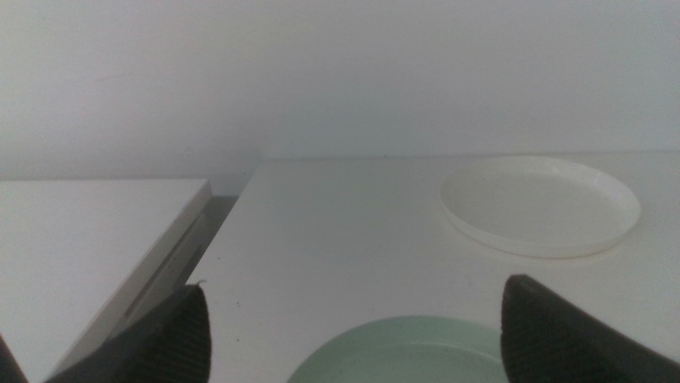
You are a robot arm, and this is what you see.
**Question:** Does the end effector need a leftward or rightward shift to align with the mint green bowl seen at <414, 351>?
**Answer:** Right

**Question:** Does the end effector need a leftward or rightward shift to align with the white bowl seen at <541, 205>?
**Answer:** Right

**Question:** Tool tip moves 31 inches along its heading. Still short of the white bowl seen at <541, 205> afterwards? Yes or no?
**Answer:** No

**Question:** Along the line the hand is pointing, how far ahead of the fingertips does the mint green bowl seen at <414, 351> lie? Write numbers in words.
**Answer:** Seven inches

